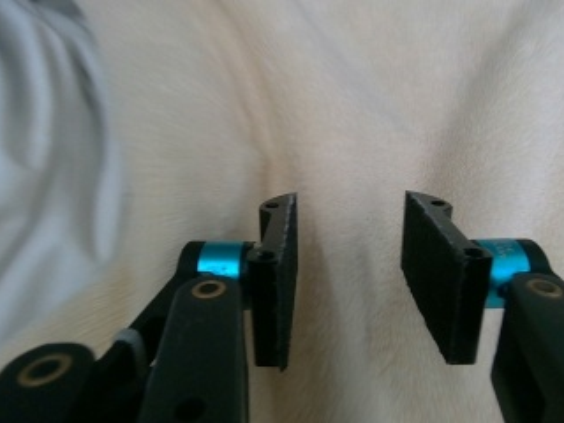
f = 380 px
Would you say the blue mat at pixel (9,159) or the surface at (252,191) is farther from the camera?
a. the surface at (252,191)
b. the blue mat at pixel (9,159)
b. the blue mat at pixel (9,159)
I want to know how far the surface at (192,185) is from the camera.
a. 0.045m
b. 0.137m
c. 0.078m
b. 0.137m
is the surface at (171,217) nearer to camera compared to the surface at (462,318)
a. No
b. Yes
a. No
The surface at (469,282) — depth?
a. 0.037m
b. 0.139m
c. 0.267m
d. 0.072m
d. 0.072m
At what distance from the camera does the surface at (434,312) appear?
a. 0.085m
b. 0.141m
a. 0.085m
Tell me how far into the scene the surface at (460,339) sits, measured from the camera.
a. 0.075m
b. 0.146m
a. 0.075m
